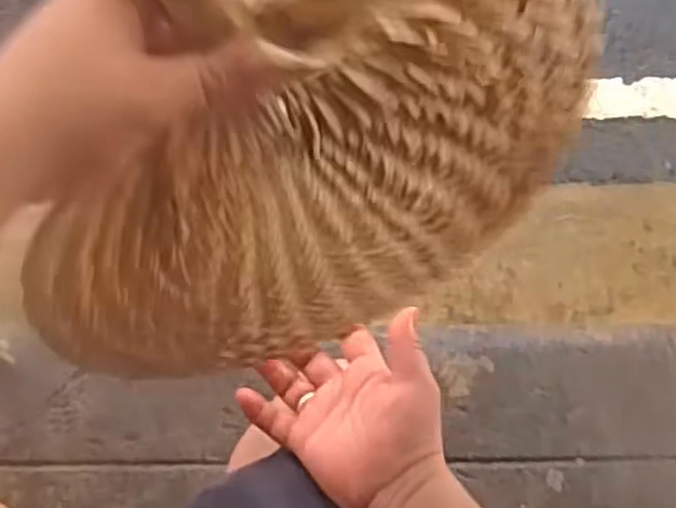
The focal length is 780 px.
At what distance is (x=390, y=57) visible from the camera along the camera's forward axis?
0.364 metres

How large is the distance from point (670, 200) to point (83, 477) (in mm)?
1160

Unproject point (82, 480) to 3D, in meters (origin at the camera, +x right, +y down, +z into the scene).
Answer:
(-0.371, 0.326, 1.126)

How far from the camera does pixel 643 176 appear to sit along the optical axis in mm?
1555

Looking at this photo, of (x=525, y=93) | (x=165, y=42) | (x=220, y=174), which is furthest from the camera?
(x=525, y=93)

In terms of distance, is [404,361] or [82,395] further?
[82,395]

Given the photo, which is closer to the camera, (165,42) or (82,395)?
(165,42)

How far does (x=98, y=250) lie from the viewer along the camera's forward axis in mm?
364

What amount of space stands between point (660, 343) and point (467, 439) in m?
0.344

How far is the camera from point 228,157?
36.4 cm

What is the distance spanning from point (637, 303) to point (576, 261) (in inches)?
4.97

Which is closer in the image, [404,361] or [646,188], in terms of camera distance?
[404,361]

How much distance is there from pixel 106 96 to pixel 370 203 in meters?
0.171

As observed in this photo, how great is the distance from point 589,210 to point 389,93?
4.009 ft

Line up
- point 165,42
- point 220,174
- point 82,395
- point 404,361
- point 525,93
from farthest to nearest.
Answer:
point 82,395 → point 404,361 → point 525,93 → point 220,174 → point 165,42

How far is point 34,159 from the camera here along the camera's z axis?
28.3 centimetres

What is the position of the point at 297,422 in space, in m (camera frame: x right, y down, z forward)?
(-0.030, 0.121, 0.573)

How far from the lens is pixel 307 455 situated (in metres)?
0.555

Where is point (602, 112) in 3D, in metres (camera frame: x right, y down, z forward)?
(0.519, -0.281, 1.563)

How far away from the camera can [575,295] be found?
1479 millimetres

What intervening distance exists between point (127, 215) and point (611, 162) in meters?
1.361

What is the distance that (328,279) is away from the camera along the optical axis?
0.440m

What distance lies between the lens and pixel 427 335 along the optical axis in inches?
48.38
